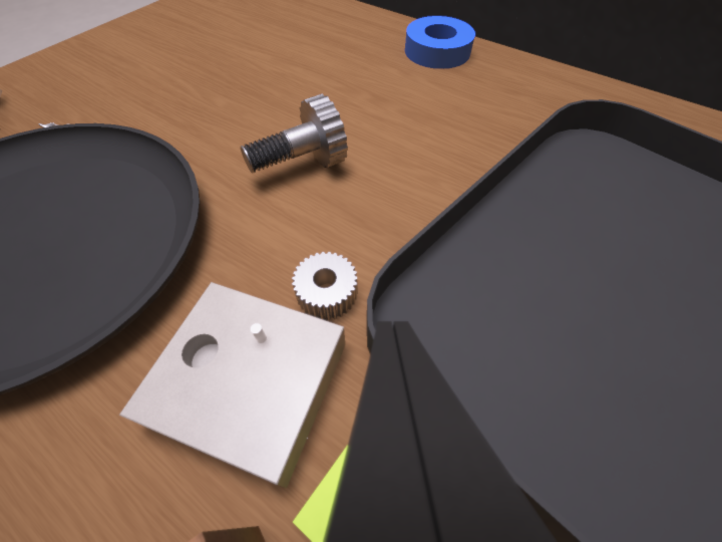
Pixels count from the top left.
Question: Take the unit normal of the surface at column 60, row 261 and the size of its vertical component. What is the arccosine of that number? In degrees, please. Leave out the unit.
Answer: 0

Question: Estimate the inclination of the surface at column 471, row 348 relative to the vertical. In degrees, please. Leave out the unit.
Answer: 90

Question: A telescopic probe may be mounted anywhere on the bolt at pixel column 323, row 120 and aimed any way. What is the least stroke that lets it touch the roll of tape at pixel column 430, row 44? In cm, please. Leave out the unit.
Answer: 14.7

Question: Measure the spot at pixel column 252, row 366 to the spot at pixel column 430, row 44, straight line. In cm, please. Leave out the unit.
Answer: 33.4

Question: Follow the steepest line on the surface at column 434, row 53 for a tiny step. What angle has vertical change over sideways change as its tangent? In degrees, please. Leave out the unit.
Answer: 89

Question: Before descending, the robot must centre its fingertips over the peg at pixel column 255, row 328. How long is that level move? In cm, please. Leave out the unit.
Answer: 6.3

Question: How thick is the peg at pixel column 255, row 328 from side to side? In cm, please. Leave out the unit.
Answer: 0.5

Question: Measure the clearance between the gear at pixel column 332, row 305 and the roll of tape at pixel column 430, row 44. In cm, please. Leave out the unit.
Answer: 25.1

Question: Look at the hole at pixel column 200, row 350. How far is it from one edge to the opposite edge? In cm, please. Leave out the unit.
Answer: 1.7

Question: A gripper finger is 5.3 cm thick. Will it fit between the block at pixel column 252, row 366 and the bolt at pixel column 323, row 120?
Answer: yep

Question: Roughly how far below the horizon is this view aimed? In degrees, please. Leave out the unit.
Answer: 56

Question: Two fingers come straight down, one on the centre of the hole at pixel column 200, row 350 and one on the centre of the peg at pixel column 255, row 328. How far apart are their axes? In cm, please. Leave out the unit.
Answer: 2.9

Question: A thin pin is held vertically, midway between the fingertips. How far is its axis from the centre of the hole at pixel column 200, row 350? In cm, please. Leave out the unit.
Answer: 8.8

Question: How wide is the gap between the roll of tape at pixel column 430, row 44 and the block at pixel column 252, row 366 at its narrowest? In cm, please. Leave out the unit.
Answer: 29.6

